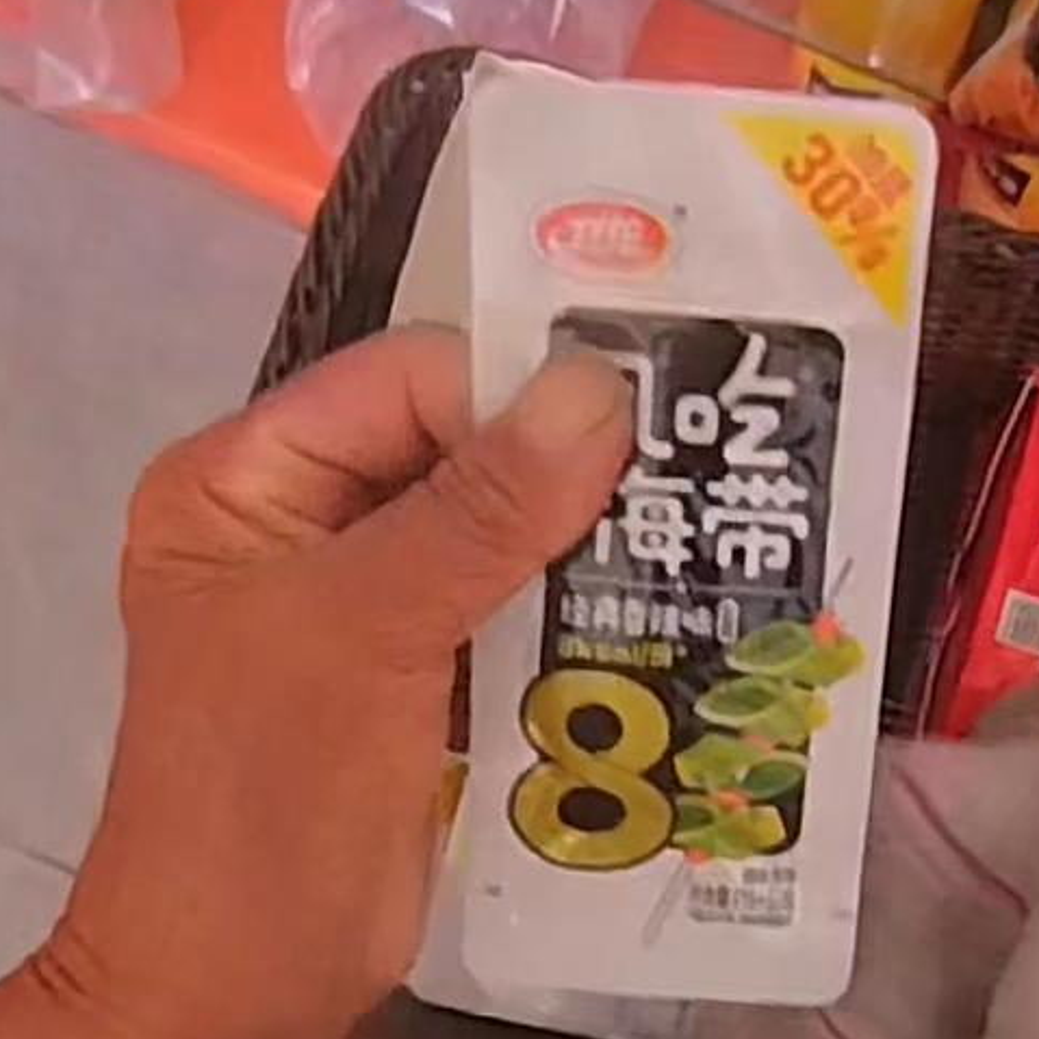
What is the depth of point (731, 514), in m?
0.24
